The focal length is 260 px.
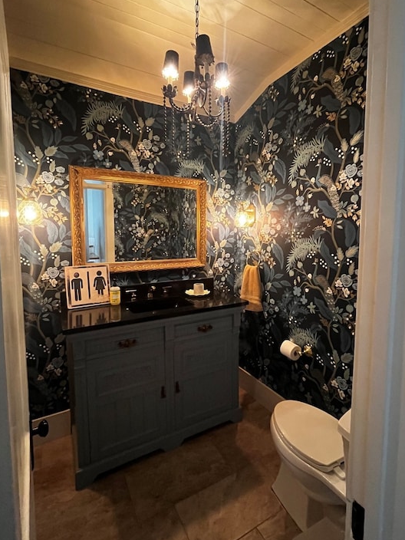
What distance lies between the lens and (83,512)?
143 cm

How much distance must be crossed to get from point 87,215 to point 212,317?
3.77 ft

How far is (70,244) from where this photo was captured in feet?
6.00

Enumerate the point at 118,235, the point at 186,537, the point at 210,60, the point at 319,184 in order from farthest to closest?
the point at 118,235 > the point at 319,184 > the point at 186,537 > the point at 210,60

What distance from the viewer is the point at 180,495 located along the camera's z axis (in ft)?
4.95

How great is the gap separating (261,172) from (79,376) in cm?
192

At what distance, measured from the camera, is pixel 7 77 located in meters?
0.86

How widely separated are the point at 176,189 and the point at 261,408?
196cm

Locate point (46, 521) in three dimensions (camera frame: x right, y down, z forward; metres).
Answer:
(-0.79, 1.26, 1.37)

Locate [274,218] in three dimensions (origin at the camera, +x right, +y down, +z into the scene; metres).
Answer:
(0.57, -0.41, 2.02)

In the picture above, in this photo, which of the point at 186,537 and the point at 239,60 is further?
the point at 239,60

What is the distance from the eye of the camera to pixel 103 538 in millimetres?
1314

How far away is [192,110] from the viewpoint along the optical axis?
1415 millimetres

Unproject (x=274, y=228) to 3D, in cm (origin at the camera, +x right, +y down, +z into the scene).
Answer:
(57, -33, 203)

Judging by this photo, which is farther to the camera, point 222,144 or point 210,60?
point 222,144

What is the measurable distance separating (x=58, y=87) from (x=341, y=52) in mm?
1786

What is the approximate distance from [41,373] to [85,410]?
573 millimetres

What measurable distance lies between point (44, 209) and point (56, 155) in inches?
14.8

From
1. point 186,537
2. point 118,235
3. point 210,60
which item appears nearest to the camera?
point 210,60

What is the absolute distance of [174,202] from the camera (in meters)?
2.13

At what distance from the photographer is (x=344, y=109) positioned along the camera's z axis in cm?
147

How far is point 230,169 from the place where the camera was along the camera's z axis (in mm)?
2342
